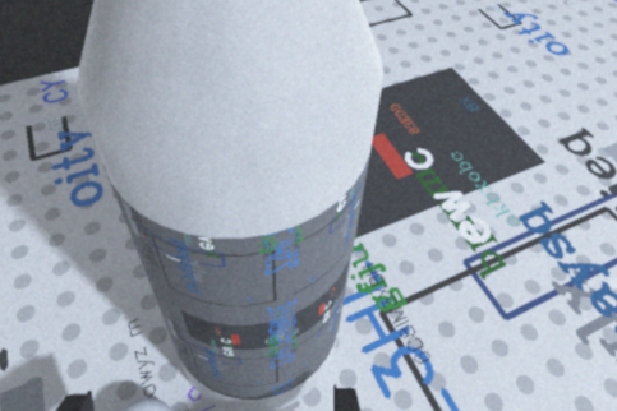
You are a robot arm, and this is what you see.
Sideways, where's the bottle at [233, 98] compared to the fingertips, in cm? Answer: right 1.6 centimeters
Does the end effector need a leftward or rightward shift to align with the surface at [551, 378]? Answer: right
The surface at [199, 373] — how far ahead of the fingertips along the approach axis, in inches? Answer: 0.4 inches
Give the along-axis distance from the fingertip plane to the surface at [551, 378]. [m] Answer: 0.030 meters
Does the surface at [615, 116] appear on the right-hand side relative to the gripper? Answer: yep
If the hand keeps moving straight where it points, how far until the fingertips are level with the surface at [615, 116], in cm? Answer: 14.4 centimeters
